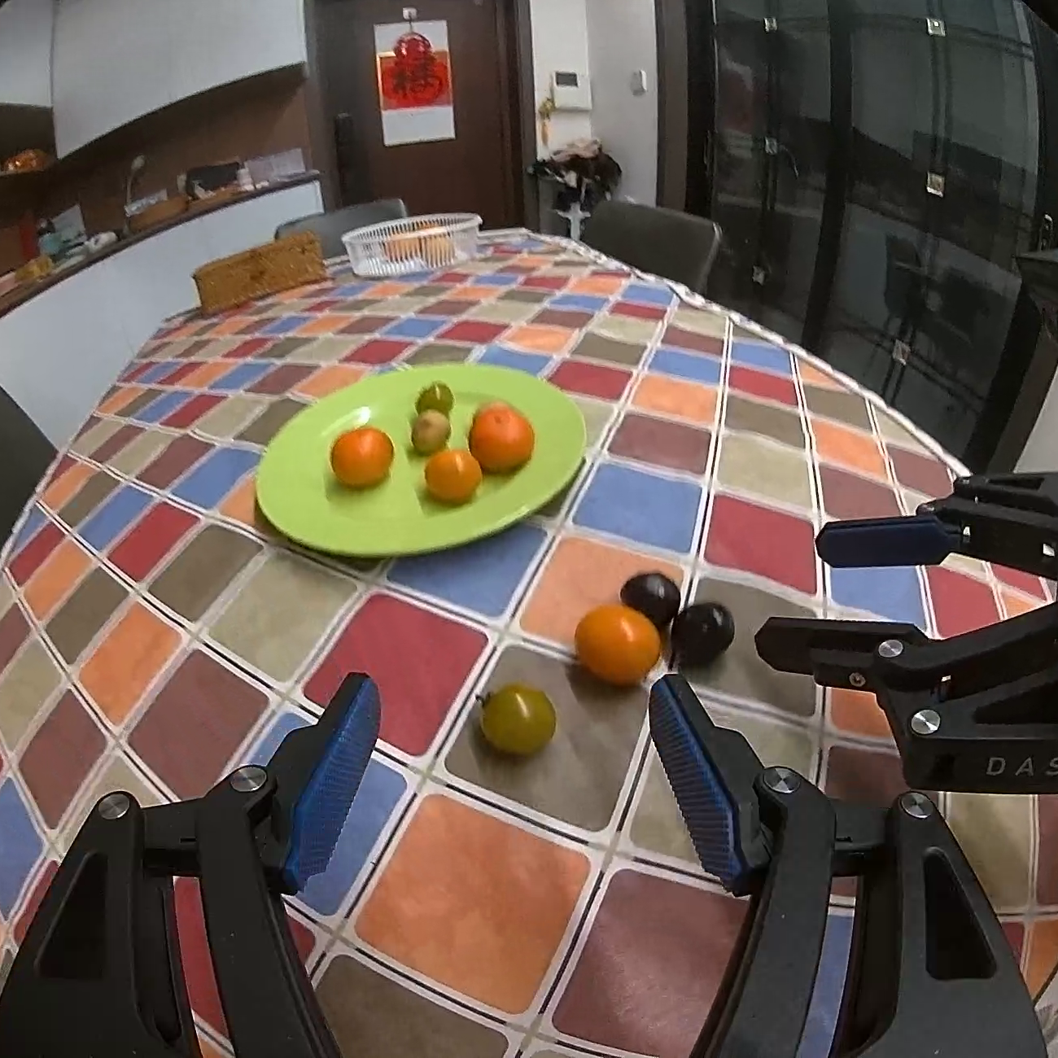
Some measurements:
1. Suppose the green plate seen at 358,522 moved straight down the image without any sideways drift. Would it end up in the left half of the frame?
[a] no
[b] yes
[b]
2. Suppose the left side of the image were blacked out. Would the part of the wicker box seen at 260,271 be hidden?
[a] no
[b] yes
[b]
3. Is the green plate seen at 358,522 closer to the image's left edge than to its right edge?
[a] yes
[b] no
[a]
